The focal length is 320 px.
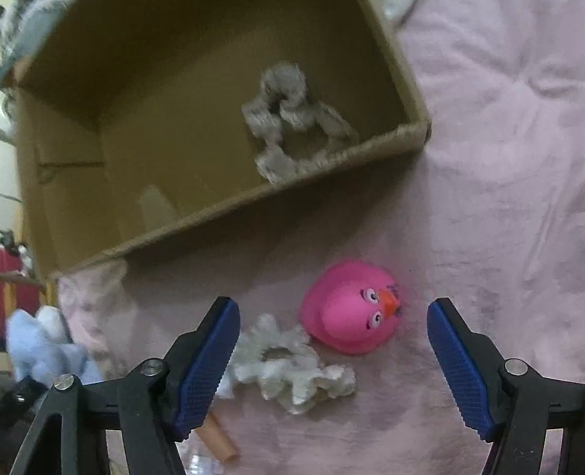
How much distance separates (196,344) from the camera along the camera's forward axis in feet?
0.293

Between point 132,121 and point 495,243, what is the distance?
29.6 centimetres

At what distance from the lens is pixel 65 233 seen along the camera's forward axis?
0.230 m

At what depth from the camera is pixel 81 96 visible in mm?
259

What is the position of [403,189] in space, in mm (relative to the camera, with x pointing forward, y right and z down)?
(162, 58, -25)

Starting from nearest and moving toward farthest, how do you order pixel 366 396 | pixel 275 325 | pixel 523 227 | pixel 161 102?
pixel 523 227 < pixel 366 396 < pixel 275 325 < pixel 161 102

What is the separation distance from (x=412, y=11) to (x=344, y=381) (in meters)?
0.241

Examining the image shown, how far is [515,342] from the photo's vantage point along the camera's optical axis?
11.8cm

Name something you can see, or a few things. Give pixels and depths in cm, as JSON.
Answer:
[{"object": "box", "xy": [411, 87], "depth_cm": 8.4}, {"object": "small tan tube", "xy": [221, 437], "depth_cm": 18.3}, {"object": "cream scrunchie", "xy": [290, 368], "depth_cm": 15.3}, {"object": "pink rubber duck", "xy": [350, 313], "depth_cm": 12.6}]

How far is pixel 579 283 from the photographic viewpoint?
0.350ft

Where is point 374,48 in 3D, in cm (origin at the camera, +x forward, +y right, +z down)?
(16.9, 4.7, -11.6)

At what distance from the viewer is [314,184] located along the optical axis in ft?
0.630

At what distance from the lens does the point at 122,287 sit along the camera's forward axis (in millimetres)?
261

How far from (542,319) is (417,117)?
0.370ft

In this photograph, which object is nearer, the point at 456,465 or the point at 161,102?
the point at 456,465

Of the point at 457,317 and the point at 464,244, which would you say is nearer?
the point at 457,317

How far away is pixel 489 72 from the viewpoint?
15.2 centimetres

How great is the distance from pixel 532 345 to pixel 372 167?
5.04 inches
